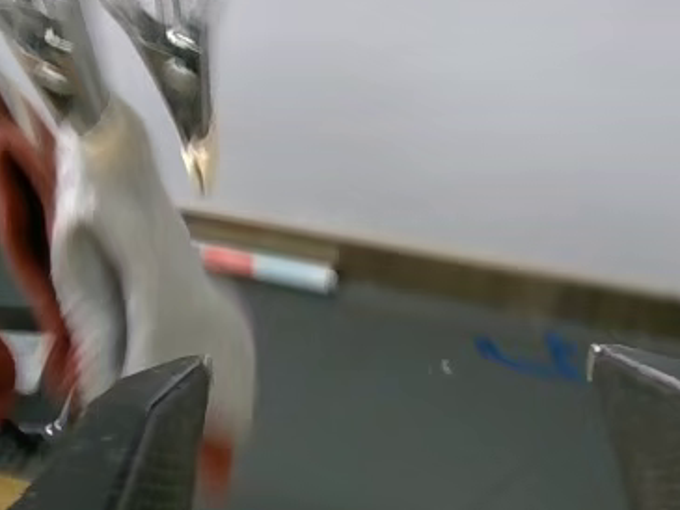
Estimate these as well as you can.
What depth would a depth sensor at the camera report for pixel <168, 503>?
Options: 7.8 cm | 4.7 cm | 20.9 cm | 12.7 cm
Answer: 7.8 cm
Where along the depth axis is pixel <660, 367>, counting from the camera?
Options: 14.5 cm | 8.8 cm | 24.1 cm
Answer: 8.8 cm
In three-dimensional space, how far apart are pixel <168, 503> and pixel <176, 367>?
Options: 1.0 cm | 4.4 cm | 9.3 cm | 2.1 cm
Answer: 2.1 cm
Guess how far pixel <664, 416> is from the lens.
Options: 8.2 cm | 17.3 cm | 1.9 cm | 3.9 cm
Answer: 8.2 cm
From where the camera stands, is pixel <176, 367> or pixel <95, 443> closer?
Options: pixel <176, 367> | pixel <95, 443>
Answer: pixel <95, 443>
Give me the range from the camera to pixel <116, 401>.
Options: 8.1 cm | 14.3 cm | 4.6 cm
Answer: 8.1 cm
